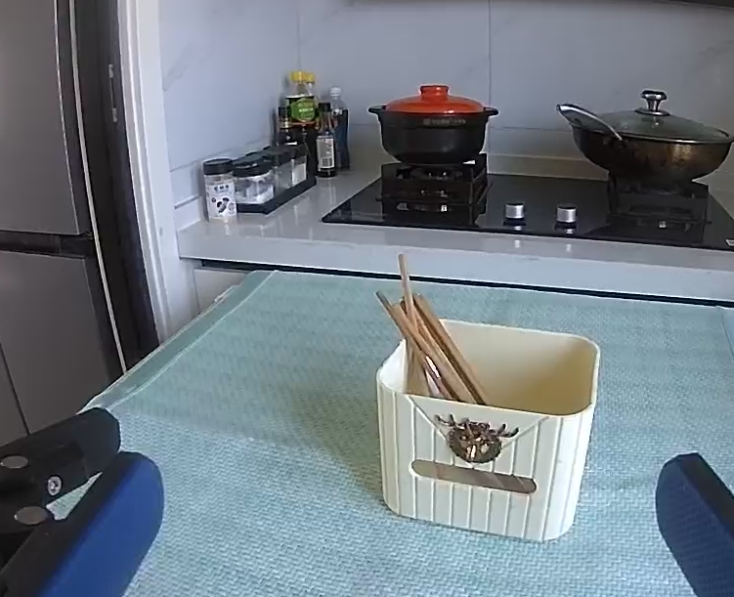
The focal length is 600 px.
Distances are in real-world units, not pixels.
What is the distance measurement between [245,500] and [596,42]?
119.1 cm

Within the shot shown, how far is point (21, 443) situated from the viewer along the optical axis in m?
0.135

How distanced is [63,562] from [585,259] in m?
0.841

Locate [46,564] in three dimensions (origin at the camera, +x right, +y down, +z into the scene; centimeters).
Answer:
(-5.2, 4.2, 7.9)

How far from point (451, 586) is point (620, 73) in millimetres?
1188

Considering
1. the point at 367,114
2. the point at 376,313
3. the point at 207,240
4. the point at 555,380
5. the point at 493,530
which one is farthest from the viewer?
the point at 367,114

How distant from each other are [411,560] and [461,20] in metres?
1.201

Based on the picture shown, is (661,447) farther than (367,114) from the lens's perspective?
No

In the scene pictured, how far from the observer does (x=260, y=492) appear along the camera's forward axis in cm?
50.9

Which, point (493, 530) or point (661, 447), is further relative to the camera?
point (661, 447)

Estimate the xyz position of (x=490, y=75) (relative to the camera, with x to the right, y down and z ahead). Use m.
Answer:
(0.280, -0.513, 1.299)

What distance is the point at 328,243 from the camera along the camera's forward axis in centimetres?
94.8

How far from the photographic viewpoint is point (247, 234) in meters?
1.001

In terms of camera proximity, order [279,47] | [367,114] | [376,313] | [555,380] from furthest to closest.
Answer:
1. [367,114]
2. [279,47]
3. [376,313]
4. [555,380]

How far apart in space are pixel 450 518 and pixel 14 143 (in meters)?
1.083

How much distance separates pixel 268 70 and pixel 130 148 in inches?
18.78

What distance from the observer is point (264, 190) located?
44.06 inches

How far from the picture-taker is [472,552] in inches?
17.03

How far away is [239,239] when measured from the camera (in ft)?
3.288

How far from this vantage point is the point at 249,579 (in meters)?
0.414

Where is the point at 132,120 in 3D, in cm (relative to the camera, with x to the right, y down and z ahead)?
(-38.8, -28.7, 90.4)

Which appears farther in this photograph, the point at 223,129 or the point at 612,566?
the point at 223,129

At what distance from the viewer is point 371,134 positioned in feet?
4.739
